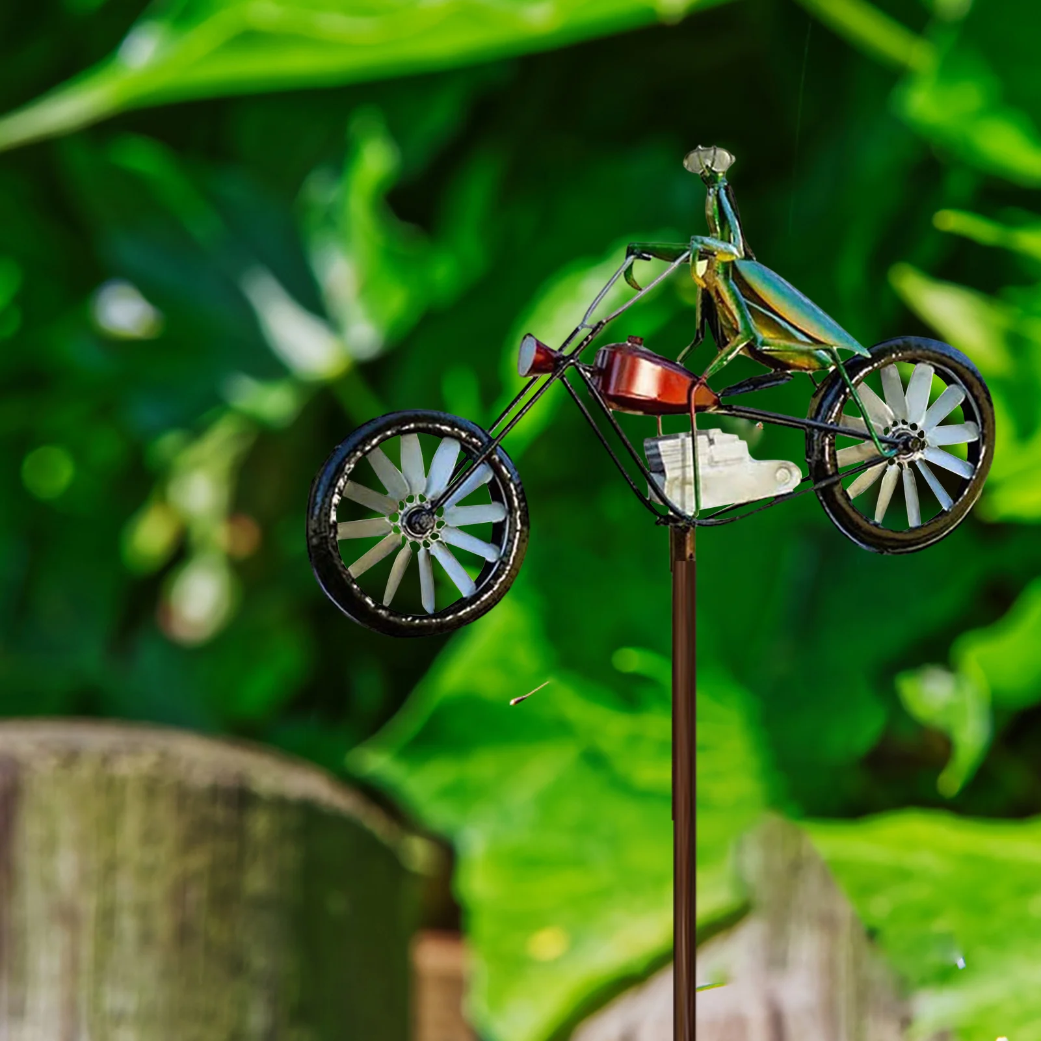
### How wide does the black tire near [330, 540] measure (inches)?
approx. 4.2 inches

### what length is the silver engine block
(in inches)
approx. 3.0 inches

